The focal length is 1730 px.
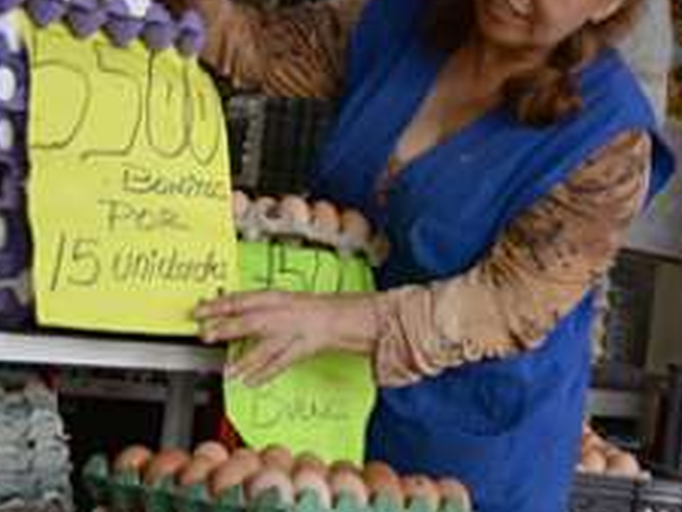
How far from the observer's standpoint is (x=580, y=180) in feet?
6.21

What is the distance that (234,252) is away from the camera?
1.89 metres

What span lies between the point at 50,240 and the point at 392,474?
450 mm

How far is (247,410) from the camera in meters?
1.89

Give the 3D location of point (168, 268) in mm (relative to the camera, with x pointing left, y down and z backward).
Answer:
(180, 13, -1815)

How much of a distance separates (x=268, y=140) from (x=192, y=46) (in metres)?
1.80

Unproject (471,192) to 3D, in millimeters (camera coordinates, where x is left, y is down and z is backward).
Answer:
(-146, -70, -1947)

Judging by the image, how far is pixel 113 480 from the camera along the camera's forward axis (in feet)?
6.04

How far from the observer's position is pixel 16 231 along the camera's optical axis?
68.3 inches

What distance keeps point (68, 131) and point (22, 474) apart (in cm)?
45

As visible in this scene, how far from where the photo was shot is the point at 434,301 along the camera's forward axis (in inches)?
74.1

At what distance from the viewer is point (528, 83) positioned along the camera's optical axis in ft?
6.28

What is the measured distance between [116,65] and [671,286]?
124 inches

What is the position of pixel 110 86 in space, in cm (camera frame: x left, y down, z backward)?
(23, -17, -178)

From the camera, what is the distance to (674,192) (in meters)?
4.52

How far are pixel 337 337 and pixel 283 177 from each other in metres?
1.80

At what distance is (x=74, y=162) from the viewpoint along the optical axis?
5.70 ft

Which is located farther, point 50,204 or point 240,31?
point 240,31

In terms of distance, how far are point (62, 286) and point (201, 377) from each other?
0.76 m
